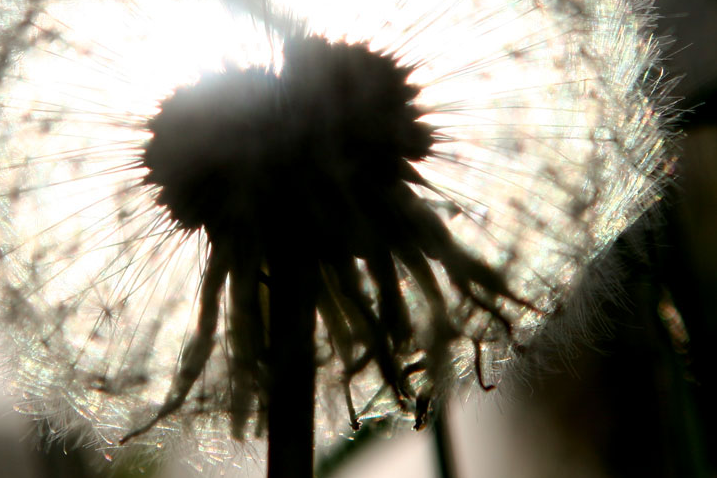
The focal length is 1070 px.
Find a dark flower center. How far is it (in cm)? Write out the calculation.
Location: (291, 147)
Edge pixels: (145, 177), (429, 127)
Apparent size = sqrt((429 - 145)**2 + (177 - 127)**2) = 288 px
Real size ~ 1.7 cm
Depth = focal length * real size / apparent size = 1070 * 1.7 / 288 = 6.3 cm
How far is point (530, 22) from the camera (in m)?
0.068
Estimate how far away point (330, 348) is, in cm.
6.4
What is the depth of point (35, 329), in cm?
6.9
